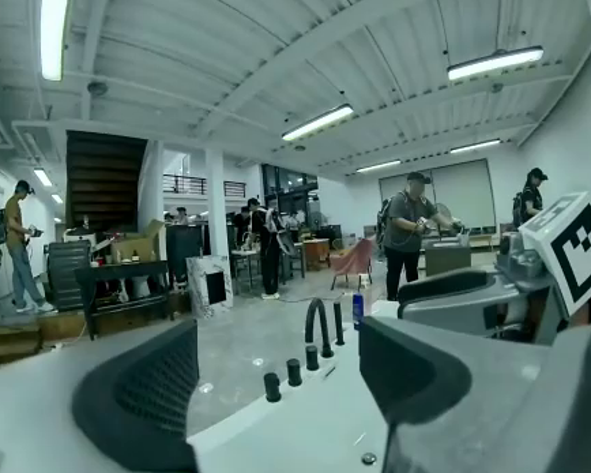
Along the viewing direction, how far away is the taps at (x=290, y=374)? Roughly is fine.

Approx. 60 cm.

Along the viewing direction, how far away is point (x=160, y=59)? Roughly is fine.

Approx. 132 cm.

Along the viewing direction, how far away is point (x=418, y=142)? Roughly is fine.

Approx. 403 cm.

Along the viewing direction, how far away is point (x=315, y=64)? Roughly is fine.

Approx. 181 cm.

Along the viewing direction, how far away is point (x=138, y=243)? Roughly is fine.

Approx. 217 cm.

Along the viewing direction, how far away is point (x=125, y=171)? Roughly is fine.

Approx. 279 cm.

